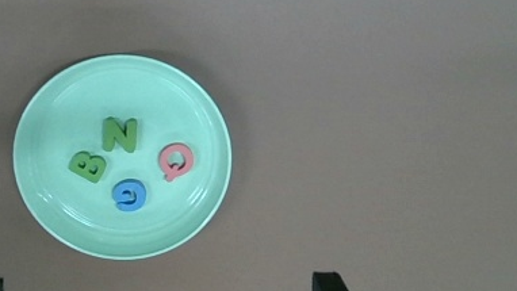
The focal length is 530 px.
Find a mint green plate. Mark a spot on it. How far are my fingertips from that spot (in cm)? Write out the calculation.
Where the fingertips would meet: at (158, 283), depth ≈ 16.4 cm
Mint green plate: at (125, 87), depth ≈ 48.5 cm
Forward = object depth - fingertip depth = 48.5 - 16.4 = 32.1 cm
Right of the fingertips ≈ -5.1 cm
Down from the fingertips ≈ -6.5 cm
Distance = √(forward² + right² + down²) = √(32.1² + (-5.1)² + (-6.5)²) = 33.1 cm
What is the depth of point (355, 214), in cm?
53.0
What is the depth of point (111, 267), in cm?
52.9
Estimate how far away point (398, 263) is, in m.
0.546
